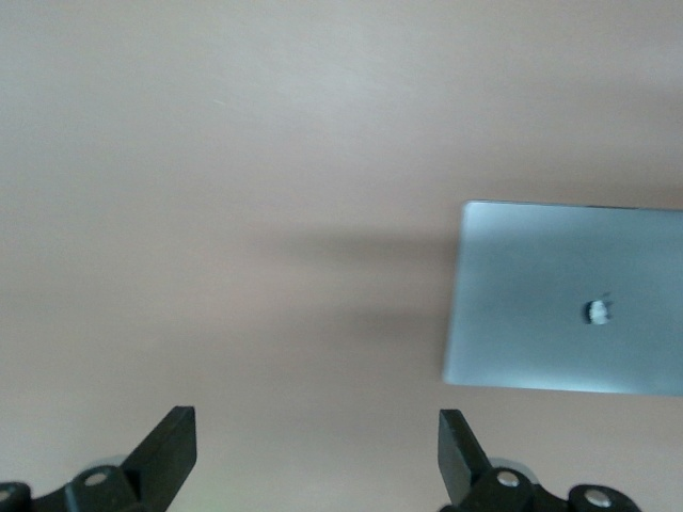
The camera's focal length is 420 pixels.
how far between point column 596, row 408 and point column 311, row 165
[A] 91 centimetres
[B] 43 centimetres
[B]
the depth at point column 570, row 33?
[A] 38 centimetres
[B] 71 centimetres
[A]
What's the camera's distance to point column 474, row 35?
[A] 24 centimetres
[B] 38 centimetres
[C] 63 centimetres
[B]
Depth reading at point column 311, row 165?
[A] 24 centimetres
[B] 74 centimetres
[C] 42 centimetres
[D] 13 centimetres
[C]
